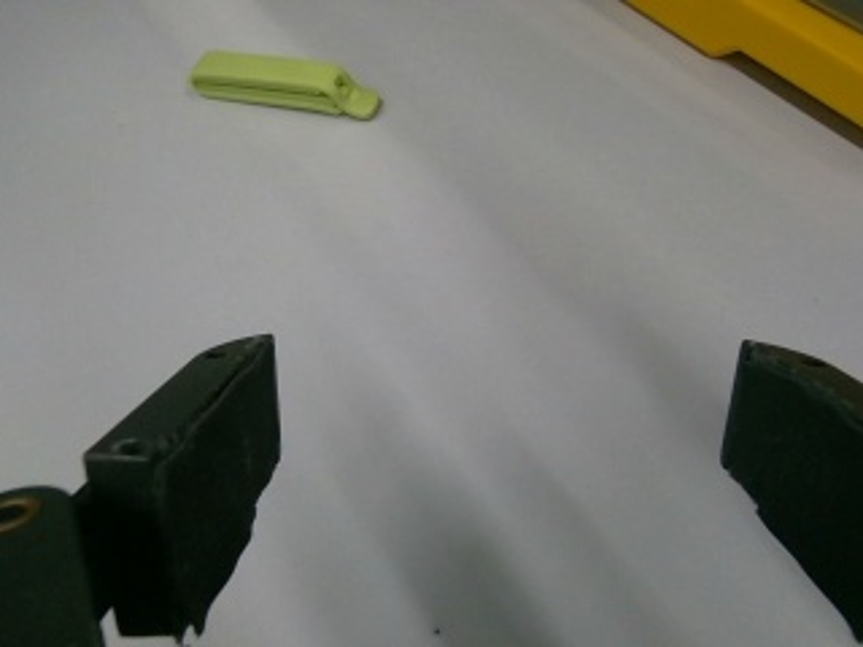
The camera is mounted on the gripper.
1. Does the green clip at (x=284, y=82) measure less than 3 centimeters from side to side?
Yes.
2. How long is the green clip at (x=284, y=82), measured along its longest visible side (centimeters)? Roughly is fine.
6 centimeters.
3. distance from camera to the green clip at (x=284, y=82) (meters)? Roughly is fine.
0.19 meters.
